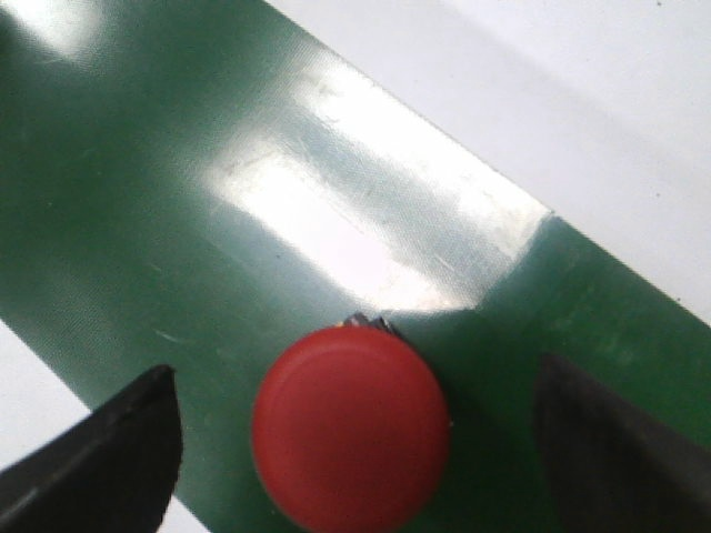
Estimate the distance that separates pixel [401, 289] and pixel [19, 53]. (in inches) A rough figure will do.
roughly 7 inches
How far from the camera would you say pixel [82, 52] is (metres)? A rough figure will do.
About 0.21 metres from the camera.
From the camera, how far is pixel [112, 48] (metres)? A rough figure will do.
It's 0.21 metres away.
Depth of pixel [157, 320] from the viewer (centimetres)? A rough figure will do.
19 centimetres or so.
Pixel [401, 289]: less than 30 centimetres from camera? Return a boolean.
true
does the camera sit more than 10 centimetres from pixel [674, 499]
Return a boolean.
false
